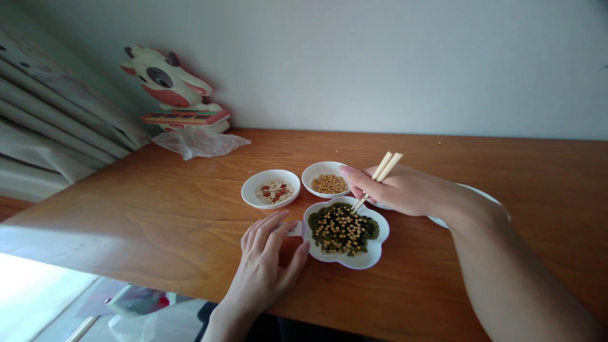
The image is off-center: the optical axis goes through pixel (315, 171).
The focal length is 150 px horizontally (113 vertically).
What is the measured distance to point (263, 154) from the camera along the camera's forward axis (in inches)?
18.33

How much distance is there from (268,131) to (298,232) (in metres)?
0.482

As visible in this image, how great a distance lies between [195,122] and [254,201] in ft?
1.409

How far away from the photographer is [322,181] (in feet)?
1.162

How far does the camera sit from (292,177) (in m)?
0.329

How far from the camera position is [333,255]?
0.798ft

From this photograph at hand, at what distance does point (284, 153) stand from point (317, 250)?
348 millimetres

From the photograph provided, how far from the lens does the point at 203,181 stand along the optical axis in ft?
1.267

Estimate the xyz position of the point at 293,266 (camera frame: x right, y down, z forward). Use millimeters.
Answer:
(-29, 168, 197)

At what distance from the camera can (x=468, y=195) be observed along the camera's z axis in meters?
0.135

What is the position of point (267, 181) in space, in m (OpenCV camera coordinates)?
(-0.115, 0.032, 0.348)

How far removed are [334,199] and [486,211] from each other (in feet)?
0.659

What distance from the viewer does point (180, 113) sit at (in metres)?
0.510

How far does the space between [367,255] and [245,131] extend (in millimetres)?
612

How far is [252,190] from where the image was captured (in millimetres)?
318

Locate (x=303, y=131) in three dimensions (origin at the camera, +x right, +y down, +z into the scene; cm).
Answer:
(-4.4, -19.6, 54.6)

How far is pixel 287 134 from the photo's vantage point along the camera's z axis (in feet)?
1.760
